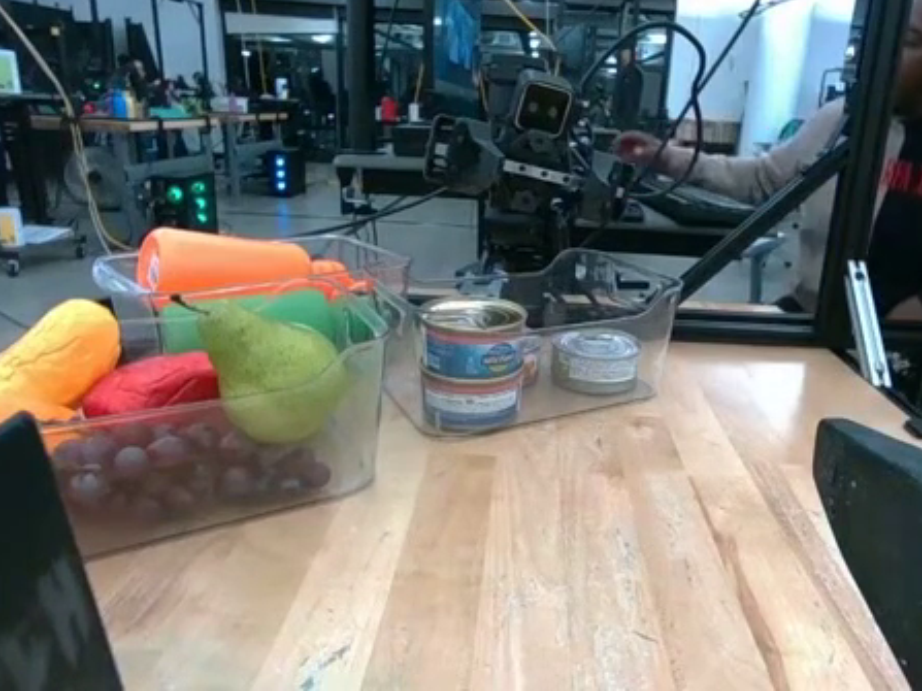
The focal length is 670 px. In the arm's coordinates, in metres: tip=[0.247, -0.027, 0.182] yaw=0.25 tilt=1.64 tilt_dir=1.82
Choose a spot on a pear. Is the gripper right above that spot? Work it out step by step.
Pear: at (277, 372)
Spot straight below the gripper: below the image
Gap right in the image ≈ -0.170 m
Gap up in the image ≈ 0.266 m
Image right, in the arm's axes = (cos(yaw), sin(yaw)) = (cos(0.25), sin(0.25)) = (0.969, 0.247)
Image up, in the arm's axes = (-sin(yaw), cos(yaw)) = (-0.247, 0.969)
Move = gap right × image right + gap up × image up = -0.170 × (0.969, 0.247) + 0.266 × (-0.247, 0.969) = (-0.230, 0.216) m
Goal = tip + move = (0.247, -0.027) + (-0.230, 0.216) = (0.017, 0.189) m
Distance to move = √((-0.230)² + 0.216²) = 0.316 m
Lined up (within 0.02 m)? 0.316 ≥ 0.02, so no
